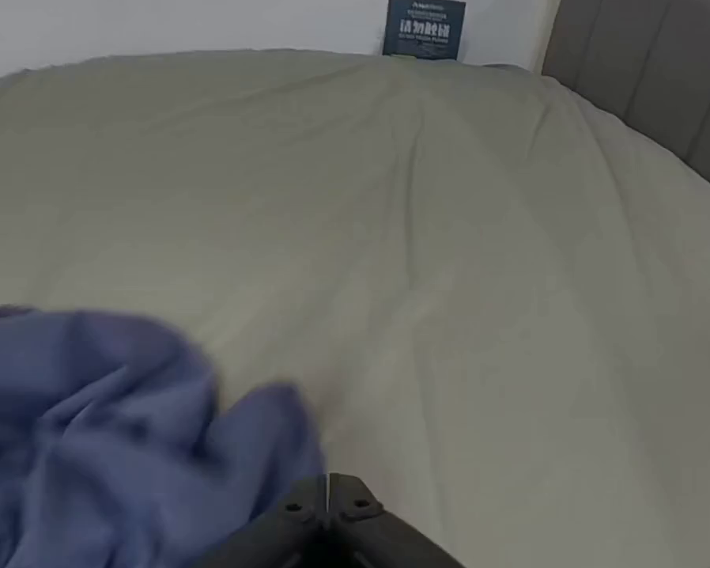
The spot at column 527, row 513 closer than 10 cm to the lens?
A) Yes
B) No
B)
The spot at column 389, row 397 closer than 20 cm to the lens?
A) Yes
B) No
B)
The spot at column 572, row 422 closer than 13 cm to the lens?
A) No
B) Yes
A)
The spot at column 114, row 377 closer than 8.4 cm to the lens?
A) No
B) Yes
A)
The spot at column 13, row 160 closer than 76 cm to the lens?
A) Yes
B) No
A)
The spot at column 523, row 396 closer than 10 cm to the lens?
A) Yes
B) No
B)
